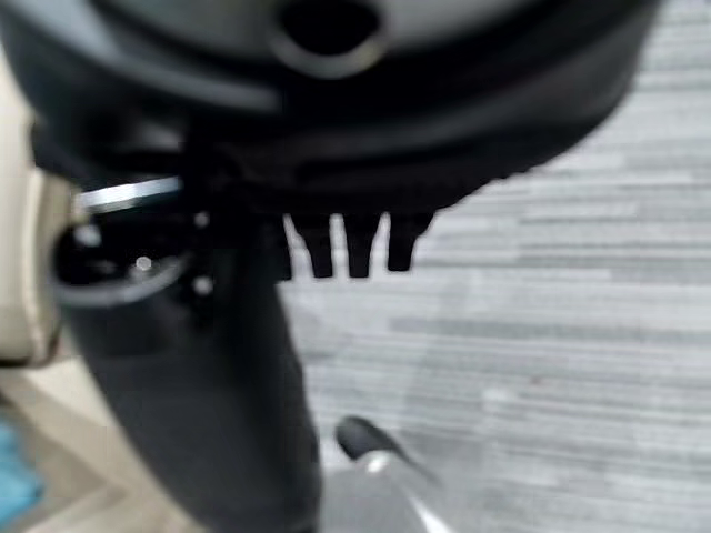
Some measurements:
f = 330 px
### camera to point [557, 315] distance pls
55.5 centimetres from the camera.

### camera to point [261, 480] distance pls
7.9 centimetres from the camera.

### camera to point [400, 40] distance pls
4.0 centimetres from the camera.

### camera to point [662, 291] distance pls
52.9 centimetres from the camera.

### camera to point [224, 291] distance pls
6.2 centimetres from the camera.

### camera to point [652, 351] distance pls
51.0 centimetres from the camera.

